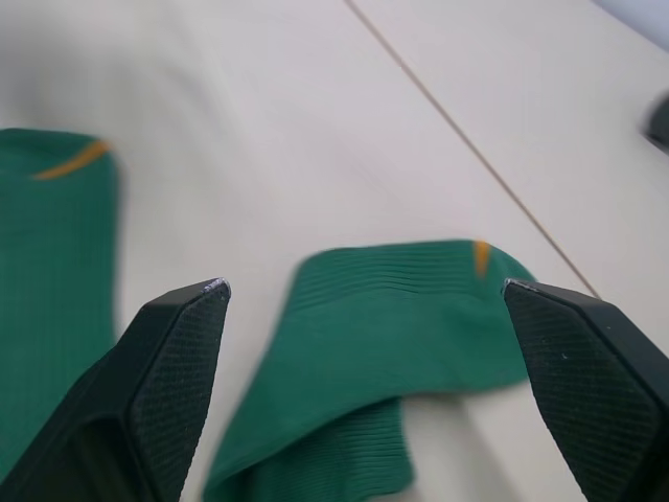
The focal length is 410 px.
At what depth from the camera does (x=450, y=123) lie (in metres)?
0.299

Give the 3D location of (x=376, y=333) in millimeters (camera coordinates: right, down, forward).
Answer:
(17, 33, 159)

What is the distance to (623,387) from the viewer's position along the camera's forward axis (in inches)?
2.42

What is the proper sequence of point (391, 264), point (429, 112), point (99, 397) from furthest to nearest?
point (429, 112), point (391, 264), point (99, 397)

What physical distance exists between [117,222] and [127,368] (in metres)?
0.146

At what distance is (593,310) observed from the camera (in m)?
0.073

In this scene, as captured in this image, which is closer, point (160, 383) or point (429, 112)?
point (160, 383)

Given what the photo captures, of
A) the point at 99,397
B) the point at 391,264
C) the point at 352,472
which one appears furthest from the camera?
the point at 391,264

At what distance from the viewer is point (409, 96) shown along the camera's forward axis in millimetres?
313

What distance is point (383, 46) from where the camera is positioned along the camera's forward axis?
0.358m

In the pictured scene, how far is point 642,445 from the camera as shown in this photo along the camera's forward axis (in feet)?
0.191

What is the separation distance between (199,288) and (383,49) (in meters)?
0.326

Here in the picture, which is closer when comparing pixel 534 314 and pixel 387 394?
pixel 534 314

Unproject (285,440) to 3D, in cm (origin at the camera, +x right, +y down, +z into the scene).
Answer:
(-1.4, 5.7, 12.1)

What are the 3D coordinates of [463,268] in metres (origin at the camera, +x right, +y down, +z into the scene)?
(0.059, 0.009, 0.187)

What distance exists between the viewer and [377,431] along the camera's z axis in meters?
0.133

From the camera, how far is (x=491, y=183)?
261 mm

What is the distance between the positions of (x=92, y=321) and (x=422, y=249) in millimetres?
141

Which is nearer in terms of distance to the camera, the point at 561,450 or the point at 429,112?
the point at 561,450

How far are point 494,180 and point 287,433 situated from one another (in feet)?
0.687

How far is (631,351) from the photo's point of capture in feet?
0.209
